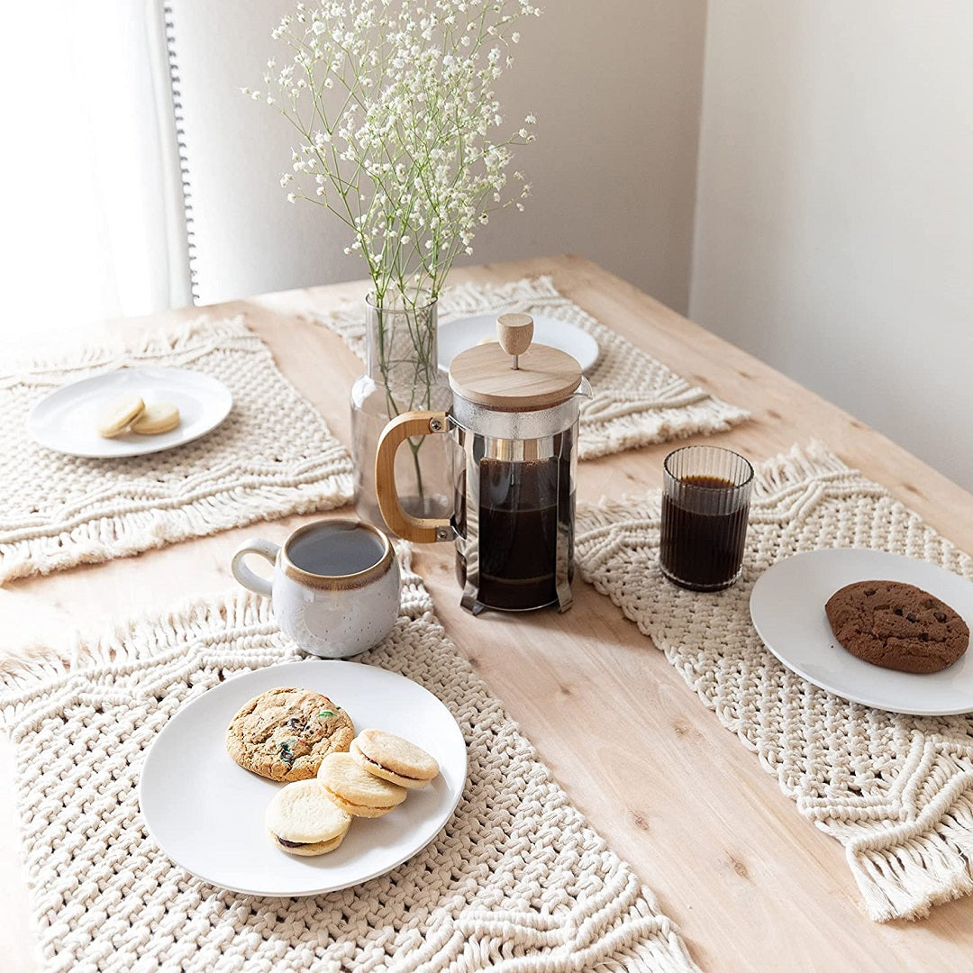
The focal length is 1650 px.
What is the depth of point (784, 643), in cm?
119.4
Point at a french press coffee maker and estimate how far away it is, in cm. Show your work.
Position in the image: (501, 471)
Edge pixels: (498, 608), (510, 313)
Size in pixels = sqrt((510 - 498)^2 + (608 - 313)^2) = 295 px
Actual size: about 21.6 cm
Distance = focal length * actual size / size in pixels = 1650 * 21.6 / 295 = 120.8 cm
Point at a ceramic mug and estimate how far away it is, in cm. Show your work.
Position in the image: (329, 586)
Edge pixels: (235, 552), (397, 611)
Size in pixels = sqrt((397 - 235)^2 + (611 - 552)^2) = 172 px
Actual size: about 12.3 cm
Distance = focal length * actual size / size in pixels = 1650 * 12.3 / 172 = 118.0 cm
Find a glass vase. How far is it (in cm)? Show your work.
Position in the image: (394, 397)
Edge pixels: (386, 530), (398, 295)
Size in pixels = sqrt((398 - 386)^2 + (530 - 295)^2) = 235 px
Actual size: about 18.5 cm
Distance = focal length * actual size / size in pixels = 1650 * 18.5 / 235 = 129.9 cm
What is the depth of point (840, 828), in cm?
106.2
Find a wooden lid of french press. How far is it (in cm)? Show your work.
Position in the image: (514, 369)
Edge pixels: (450, 367), (580, 373)
Size in pixels = sqrt((580 - 450)^2 + (373 - 367)^2) = 130 px
Actual size: about 9.3 cm
Distance = focal length * actual size / size in pixels = 1650 * 9.3 / 130 = 118.0 cm
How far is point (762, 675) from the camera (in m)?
1.185
